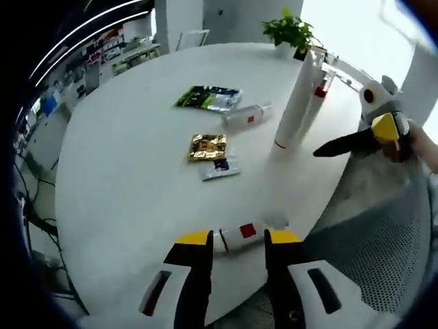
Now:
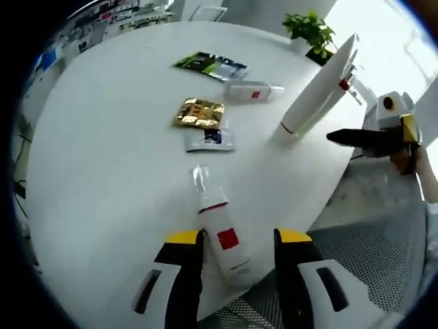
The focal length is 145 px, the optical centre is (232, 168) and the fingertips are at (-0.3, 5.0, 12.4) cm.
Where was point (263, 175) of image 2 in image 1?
[267, 188]
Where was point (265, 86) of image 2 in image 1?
[257, 108]
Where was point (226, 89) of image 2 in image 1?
[225, 120]
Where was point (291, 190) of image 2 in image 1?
[293, 197]
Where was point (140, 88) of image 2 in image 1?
[151, 132]
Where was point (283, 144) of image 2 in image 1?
[281, 157]
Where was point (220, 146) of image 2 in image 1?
[228, 171]
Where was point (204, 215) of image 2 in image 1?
[223, 231]
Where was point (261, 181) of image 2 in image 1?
[266, 194]
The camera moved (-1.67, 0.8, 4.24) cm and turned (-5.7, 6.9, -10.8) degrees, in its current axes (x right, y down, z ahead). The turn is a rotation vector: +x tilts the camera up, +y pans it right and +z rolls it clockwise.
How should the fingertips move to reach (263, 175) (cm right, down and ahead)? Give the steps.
In image 1: (267, 188)
Lens distortion: small
With the camera's turn undone = (267, 188) rotated by (5.7, -6.9, 10.8) degrees = (246, 178)
Disparity in x = 246 − 263 = -17 px
Pixels from centre = 246 − 232 = 14 px
Depth = (focal length × move right − pixels from centre × move ahead) / disparity = (145 × (-1.67) − 14 × 4.24) / (-17) = (-242.15 − 59.36) / (-17) = -301.51 / (-17) = 17.7 cm
Right of the camera = (x − centre x) × depth / focal length = (263 − 232) × 17.7 / 145 = 3.8 cm
Down from the camera = (y − centre y) × depth / focal length = (175 − 168) × 17.7 / 145 = 0.9 cm
Offset = (right, down, depth) − fingertips = (3.8, 0.9, 17.7) − (-0.3, 5.0, 12.4) = (4.1, -4.1, 5.3) cm
If I closed now, would that point be between the fingertips? no
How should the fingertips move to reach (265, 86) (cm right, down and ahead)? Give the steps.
In image 1: (257, 108)
Lens distortion: too large to triangulate
Depth by eye ≈ 22.4 cm
Right of the camera ≈ 5.7 cm
Down from the camera ≈ -14.6 cm
Offset = (right, down, depth) − fingertips = (5.7, -14.6, 22.4) − (-0.3, 5.0, 12.4) = (6.0, -19.6, 10.0) cm
If I closed now, would that point be between the fingertips? no
